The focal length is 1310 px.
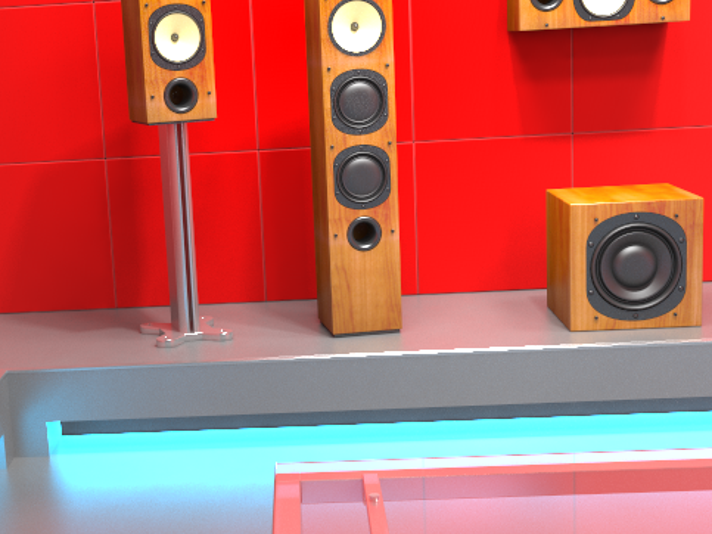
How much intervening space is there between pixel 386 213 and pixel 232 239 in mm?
731

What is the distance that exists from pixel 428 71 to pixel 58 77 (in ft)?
3.89

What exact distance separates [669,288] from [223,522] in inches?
57.7

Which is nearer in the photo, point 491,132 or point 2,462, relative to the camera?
point 2,462

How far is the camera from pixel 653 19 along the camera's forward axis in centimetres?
399

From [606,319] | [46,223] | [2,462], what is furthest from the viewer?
[46,223]

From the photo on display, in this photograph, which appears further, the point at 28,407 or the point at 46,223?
the point at 46,223

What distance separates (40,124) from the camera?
418cm

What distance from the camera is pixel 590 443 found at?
140 inches

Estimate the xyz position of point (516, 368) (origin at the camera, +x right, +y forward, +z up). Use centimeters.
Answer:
(43, 358, -27)

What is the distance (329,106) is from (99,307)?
116 centimetres

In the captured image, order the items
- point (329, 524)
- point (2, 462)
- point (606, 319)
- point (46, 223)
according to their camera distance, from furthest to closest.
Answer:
1. point (46, 223)
2. point (606, 319)
3. point (2, 462)
4. point (329, 524)

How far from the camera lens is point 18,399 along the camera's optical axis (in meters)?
3.53

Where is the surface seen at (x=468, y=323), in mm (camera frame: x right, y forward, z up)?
(325, 3899, -168)

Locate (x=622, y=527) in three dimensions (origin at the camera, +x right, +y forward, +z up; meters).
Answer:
(0.23, 1.14, -0.22)

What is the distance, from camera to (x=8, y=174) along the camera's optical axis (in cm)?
420

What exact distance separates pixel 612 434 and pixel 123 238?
5.50ft

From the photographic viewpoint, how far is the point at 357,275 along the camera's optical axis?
376cm

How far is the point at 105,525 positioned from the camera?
3.04m

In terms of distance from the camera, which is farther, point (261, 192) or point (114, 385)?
point (261, 192)

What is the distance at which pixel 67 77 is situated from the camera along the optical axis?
416cm

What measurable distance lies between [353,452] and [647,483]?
233 cm

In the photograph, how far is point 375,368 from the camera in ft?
11.7
